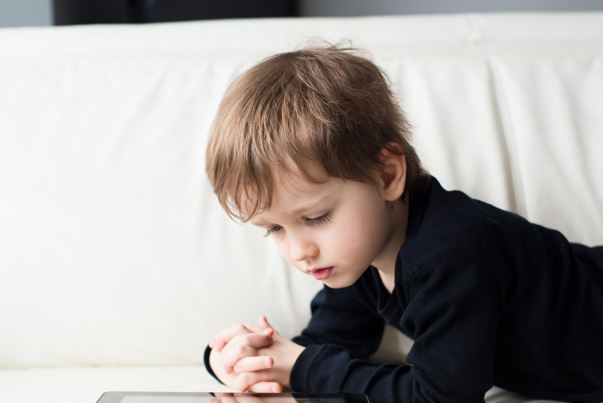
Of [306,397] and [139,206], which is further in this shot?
[139,206]

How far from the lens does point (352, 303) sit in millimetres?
870

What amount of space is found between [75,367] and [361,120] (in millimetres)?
589

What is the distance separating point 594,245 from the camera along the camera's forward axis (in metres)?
0.89

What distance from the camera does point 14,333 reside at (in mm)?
879

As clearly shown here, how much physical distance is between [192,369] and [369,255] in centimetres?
37

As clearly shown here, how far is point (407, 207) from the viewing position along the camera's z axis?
2.57ft

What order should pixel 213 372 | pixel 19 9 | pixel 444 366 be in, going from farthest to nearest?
1. pixel 19 9
2. pixel 213 372
3. pixel 444 366

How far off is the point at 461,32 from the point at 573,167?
30 cm

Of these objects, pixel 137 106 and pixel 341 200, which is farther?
pixel 137 106

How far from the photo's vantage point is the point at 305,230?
2.20 ft

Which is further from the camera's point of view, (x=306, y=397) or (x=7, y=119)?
(x=7, y=119)

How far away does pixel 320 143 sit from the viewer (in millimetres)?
646

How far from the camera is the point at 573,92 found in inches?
37.7

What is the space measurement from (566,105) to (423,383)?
559mm

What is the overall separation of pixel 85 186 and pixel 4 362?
30 cm

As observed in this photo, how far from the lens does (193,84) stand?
3.19ft

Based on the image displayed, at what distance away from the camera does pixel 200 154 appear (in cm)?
92

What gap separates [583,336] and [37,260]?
0.78m

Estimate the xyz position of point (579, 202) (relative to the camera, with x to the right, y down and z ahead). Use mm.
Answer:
(435, 1, 900)

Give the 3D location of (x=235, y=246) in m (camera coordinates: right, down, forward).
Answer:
(-0.10, 0.07, 0.89)

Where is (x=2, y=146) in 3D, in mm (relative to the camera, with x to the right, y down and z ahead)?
(-471, -87, 921)

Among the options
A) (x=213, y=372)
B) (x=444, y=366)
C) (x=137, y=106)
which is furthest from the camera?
(x=137, y=106)
